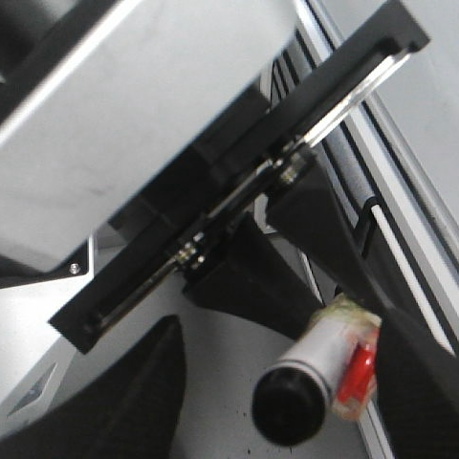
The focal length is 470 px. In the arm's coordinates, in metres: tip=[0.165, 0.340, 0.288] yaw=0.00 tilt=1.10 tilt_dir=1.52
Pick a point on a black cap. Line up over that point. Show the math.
Black cap: at (288, 408)
Going straight down, the gripper lands at: (287, 346)
Gap right in the picture ≈ -0.002 m
Gap up in the picture ≈ -0.020 m
Picture right, in the arm's axes = (cos(yaw), sin(yaw)) = (cos(0.00), sin(0.00)) = (1.000, 0.000)
Picture up, in the arm's axes = (-sin(yaw), cos(yaw)) = (0.000, 1.000)
Move = gap right × picture right + gap up × picture up = -0.002 × (1.000, 0.000) + (-0.020) × (0.000, 1.000) = (-0.002, -0.020) m
Goal = tip + move = (0.165, 0.340) + (-0.002, -0.020) = (0.163, 0.320) m
Length of the move = √((-0.002)² + (-0.020)²) = 0.02010 m
Lined up to begin with (within 0.02 m)? 0.02010 ≥ 0.02, so no
